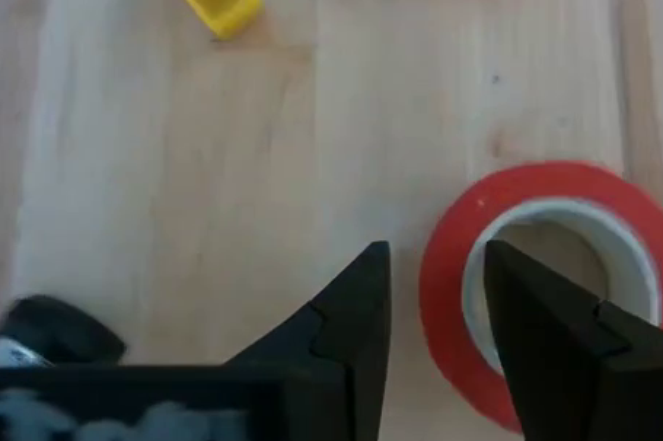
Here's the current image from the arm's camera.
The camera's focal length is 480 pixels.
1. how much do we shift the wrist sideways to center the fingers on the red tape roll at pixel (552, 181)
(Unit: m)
0.024 right
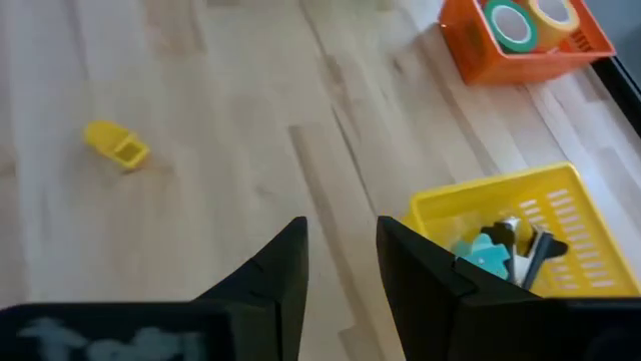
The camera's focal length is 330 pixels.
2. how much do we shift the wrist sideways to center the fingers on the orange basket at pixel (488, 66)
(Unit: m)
0.144 right
